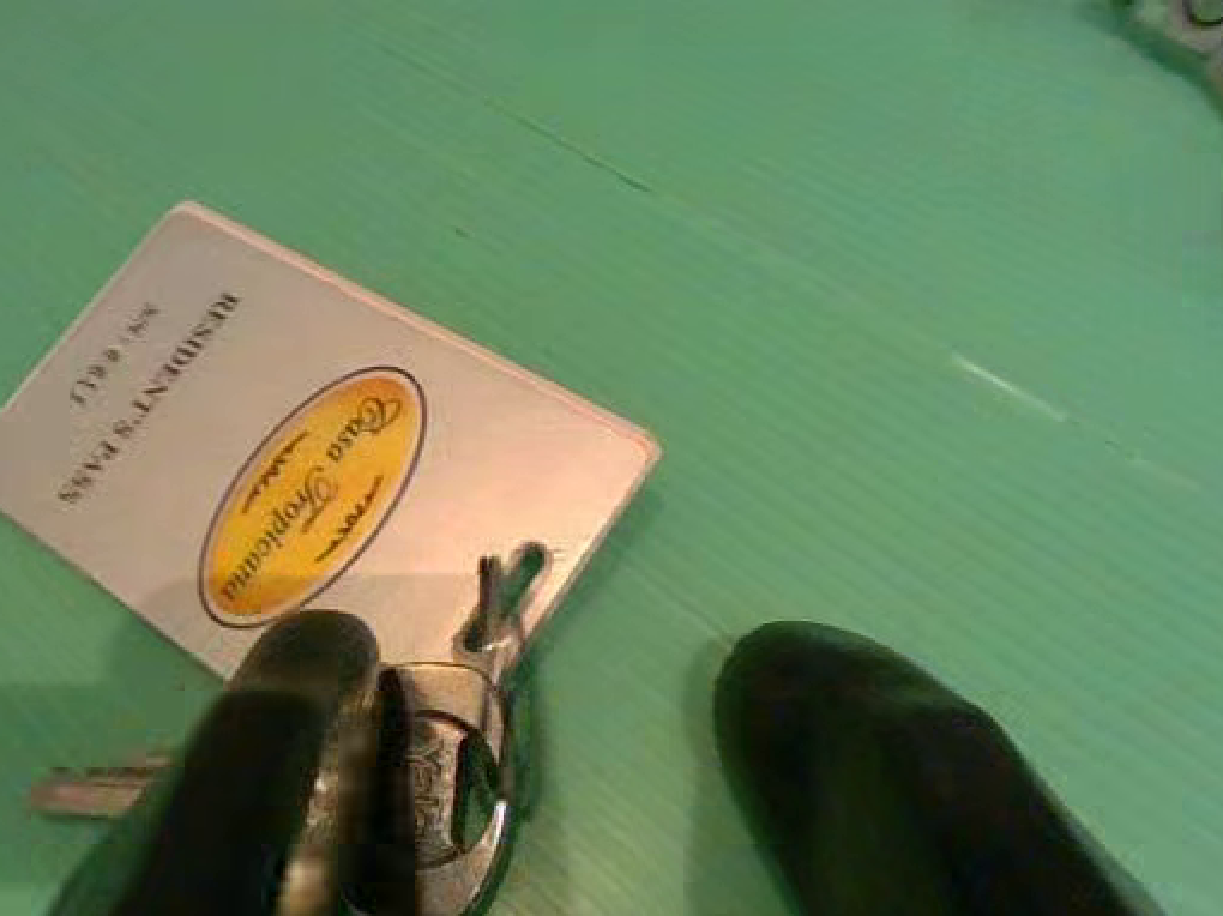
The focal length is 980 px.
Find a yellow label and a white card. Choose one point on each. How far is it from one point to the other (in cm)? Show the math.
Yellow label: at (303, 509), depth ≈ 12.6 cm
White card: at (248, 442), depth ≈ 13.2 cm
Difference in the image plane ≈ 1.3 cm
Depth difference = 13.2 - 12.6 = 0.6 cm
Distance = sqrt(difference in the image plane^2 + depth difference^2) = sqrt(1.3^2 + 0.6^2) = 1.4 cm
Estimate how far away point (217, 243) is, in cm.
15.1
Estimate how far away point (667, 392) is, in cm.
14.1
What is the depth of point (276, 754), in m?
0.071
